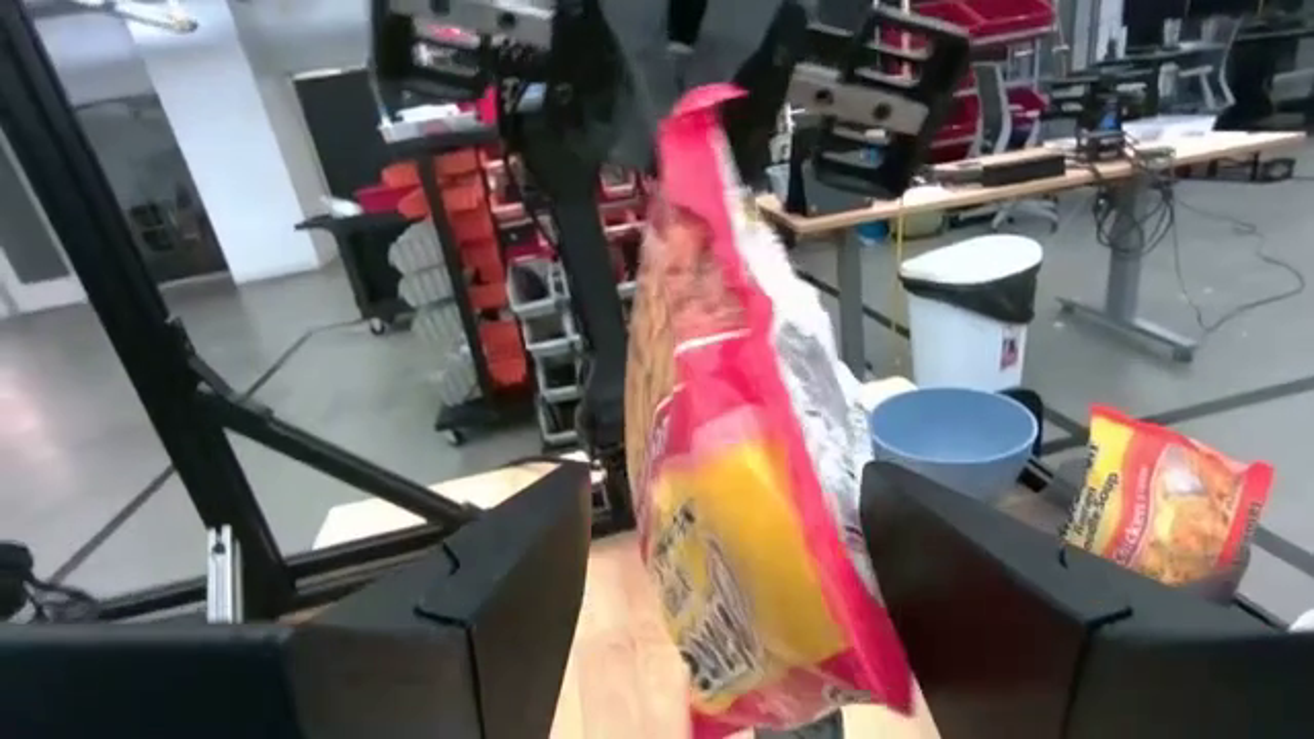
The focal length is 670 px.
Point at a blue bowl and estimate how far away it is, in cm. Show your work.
Position in the image: (951, 442)
Opposite edges: (878, 402), (1027, 461)
Span in pixels = sqrt((1027 - 878)^2 + (461 - 402)^2) = 160 px
Actual span: about 14.7 cm
Distance from the camera = focal length * actual span / span in pixels = 670 * 14.7 / 160 = 61.6 cm
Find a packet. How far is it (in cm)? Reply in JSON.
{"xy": [738, 493], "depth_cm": 9.8}
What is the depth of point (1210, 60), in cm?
499.3
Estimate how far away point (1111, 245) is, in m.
2.592
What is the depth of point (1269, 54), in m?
4.991
